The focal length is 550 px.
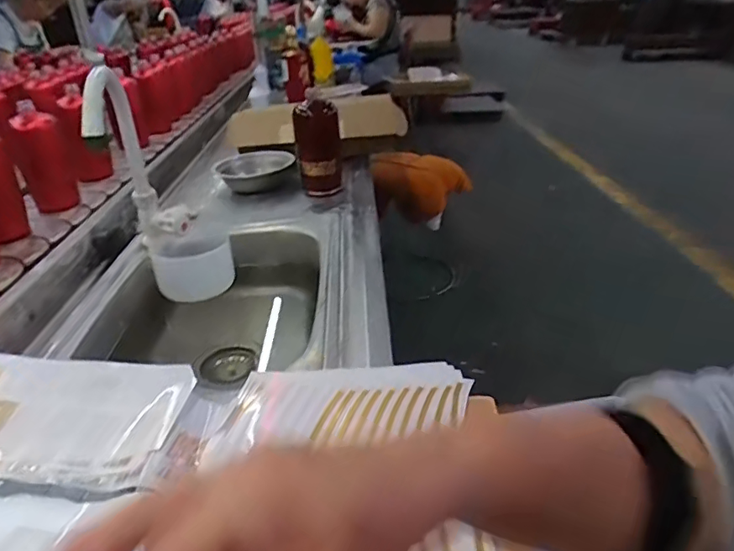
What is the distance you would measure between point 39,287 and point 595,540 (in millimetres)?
733

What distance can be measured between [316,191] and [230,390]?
1.509ft

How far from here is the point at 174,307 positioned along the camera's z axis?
852 millimetres

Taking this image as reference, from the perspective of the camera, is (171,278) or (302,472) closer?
(302,472)

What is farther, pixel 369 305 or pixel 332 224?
pixel 332 224

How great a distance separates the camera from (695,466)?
0.851 feet

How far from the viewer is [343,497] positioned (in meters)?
0.198

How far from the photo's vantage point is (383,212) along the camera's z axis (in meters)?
1.908

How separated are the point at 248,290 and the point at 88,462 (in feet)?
1.466

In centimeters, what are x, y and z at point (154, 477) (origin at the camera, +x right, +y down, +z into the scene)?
(-16.7, 15.9, 43.0)

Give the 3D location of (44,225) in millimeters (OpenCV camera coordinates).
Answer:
(-560, -87, 950)

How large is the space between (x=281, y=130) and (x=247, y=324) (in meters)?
0.504

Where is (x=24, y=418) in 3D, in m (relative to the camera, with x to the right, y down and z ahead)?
(-0.323, 0.135, 0.517)

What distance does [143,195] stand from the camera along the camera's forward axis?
2.732ft

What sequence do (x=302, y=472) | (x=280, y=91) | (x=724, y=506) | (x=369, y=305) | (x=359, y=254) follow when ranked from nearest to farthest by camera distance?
(x=302, y=472)
(x=724, y=506)
(x=369, y=305)
(x=359, y=254)
(x=280, y=91)

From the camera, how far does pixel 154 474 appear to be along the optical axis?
1.423 ft

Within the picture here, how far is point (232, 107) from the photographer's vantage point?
179.1 cm

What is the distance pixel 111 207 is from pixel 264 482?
0.859 metres

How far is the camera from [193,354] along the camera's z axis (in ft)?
2.803

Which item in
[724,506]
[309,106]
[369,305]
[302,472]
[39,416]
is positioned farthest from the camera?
[309,106]

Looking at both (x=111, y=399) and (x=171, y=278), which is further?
(x=171, y=278)

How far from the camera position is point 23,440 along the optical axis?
49.6cm

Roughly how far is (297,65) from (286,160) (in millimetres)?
740
